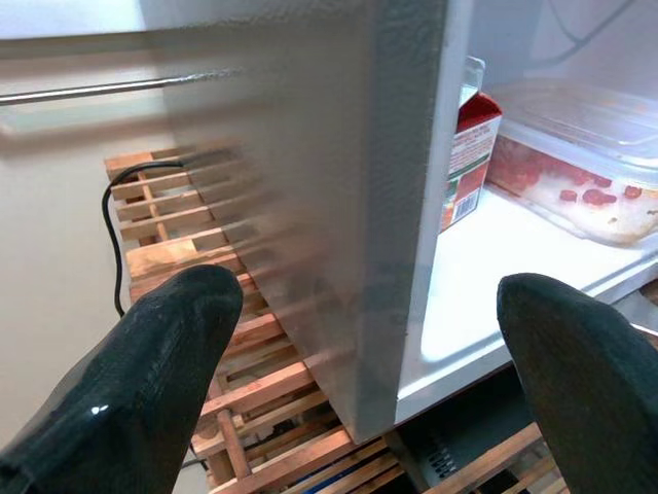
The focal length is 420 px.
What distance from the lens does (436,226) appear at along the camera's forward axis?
141 mm

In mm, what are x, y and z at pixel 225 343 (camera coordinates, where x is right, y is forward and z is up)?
(-24, 94, -22)

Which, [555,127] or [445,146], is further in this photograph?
[555,127]

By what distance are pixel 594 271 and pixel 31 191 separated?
1.771 ft

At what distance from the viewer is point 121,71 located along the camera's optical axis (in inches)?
17.23

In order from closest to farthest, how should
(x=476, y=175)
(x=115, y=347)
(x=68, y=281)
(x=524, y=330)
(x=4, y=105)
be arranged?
(x=115, y=347) → (x=524, y=330) → (x=476, y=175) → (x=4, y=105) → (x=68, y=281)

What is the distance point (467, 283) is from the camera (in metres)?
0.26

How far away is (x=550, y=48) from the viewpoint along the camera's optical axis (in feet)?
1.39

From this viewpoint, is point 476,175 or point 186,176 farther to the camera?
point 186,176

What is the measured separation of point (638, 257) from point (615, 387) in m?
0.27

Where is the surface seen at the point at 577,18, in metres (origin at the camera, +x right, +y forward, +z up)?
(0.242, 0.414, 0.227)

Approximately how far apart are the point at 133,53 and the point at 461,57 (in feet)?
1.42

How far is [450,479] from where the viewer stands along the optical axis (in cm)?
20.5

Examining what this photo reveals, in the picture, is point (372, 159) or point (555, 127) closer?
point (372, 159)

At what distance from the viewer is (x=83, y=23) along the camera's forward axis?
0.40 metres

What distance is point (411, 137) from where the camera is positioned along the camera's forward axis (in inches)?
4.40

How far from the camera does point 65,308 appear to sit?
1.800 feet

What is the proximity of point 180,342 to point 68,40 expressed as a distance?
1.500ft

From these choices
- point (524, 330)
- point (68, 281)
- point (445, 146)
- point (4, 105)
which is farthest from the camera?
point (68, 281)

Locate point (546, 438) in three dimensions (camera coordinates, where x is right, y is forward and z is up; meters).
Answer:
(0.042, 0.083, -0.038)

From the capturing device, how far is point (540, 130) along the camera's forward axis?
0.31 meters

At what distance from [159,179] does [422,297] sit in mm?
377

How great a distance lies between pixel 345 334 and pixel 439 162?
7.5cm
